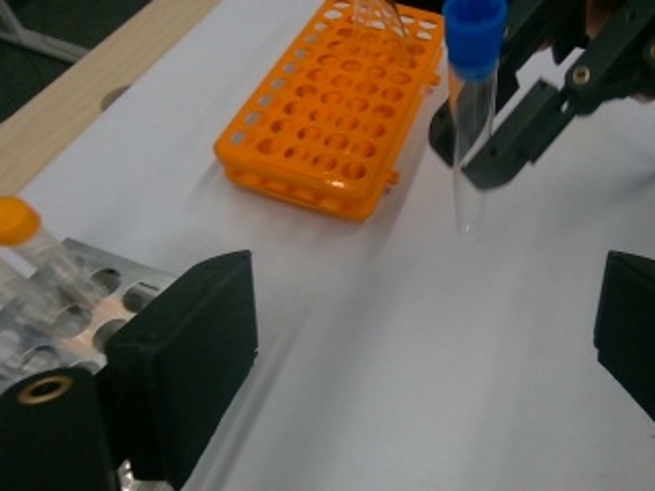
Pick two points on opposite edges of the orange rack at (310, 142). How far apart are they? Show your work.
True size ~ 12.6 cm
Edges: (271, 73), (407, 128)
Apparent size = sqrt((407 - 271)**2 + (128 - 73)**2) = 147 px
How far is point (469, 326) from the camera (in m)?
0.31
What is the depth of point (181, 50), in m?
0.46
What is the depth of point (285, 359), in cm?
29.3
